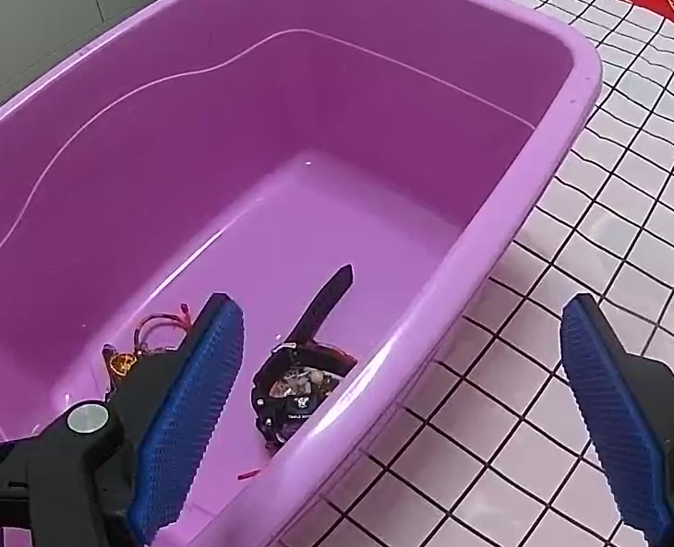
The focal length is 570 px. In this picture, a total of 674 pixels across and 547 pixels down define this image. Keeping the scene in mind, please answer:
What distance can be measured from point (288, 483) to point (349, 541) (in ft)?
0.604

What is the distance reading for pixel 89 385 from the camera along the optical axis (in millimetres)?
377

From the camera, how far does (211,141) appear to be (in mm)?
394

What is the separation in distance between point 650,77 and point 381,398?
522 mm

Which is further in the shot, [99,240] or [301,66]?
[301,66]

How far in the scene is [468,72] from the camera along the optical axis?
1.053ft

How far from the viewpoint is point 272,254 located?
1.395 ft

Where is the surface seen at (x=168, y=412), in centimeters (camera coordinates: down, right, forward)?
(2.3, -2.8, 8.9)

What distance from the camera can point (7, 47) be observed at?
1.316m

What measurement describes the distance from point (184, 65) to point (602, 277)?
33.2 centimetres

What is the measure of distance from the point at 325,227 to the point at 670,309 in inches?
10.66

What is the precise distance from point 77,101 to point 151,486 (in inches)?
11.07

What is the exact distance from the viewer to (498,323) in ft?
1.243

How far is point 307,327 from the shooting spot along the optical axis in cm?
37.2

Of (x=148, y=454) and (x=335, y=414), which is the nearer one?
(x=148, y=454)

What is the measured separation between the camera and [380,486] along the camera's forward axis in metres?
0.327

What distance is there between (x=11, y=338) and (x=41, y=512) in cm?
30.8

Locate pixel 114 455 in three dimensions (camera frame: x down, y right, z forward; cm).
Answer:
(2.9, -3.5, 8.1)

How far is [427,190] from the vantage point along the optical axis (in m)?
0.412

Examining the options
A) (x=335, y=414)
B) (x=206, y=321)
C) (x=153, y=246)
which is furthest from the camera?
(x=153, y=246)

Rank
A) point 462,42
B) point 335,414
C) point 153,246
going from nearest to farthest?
1. point 335,414
2. point 462,42
3. point 153,246

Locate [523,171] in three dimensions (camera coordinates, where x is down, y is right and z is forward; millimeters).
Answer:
(-39, 72, 210)

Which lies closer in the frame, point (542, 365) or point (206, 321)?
point (206, 321)
